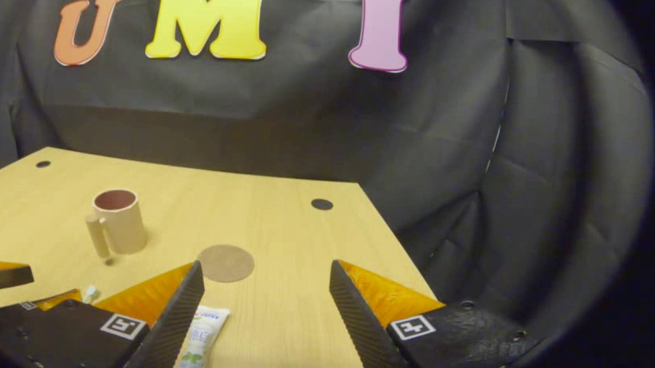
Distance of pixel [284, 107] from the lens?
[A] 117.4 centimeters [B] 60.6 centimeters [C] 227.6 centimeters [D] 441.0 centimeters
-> [B] 60.6 centimeters
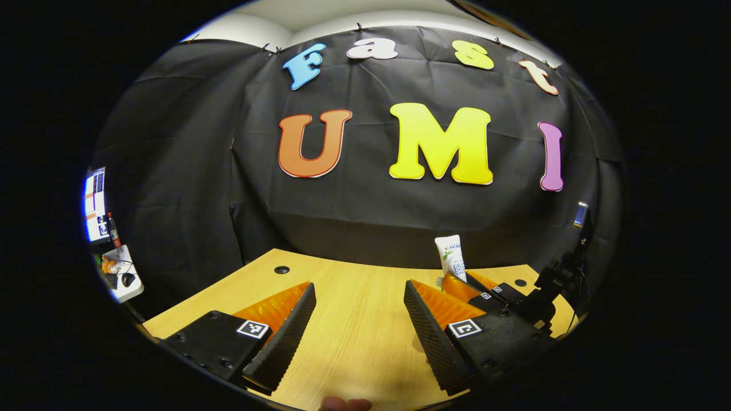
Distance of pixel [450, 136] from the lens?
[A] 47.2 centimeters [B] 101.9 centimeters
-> [A] 47.2 centimeters
